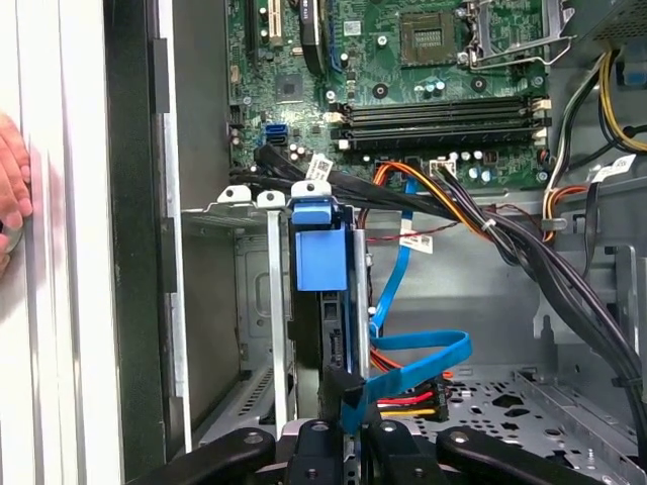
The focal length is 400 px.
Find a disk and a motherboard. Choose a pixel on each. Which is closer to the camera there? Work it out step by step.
Disk: pixel (321, 254), depth ≈ 17.5 cm
Motherboard: pixel (404, 61), depth ≈ 30.8 cm
Depths: 17.5 < 30.8
Closer: disk
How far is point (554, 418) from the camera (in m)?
0.241
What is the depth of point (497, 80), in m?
0.304
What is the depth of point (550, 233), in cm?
27.9
